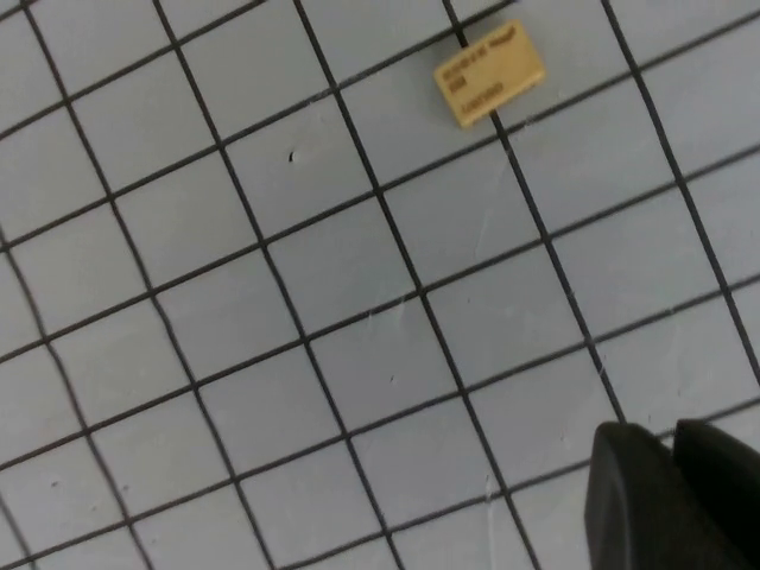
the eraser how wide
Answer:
0.025 m
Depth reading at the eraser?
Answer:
0.265 m
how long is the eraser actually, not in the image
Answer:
0.036 m
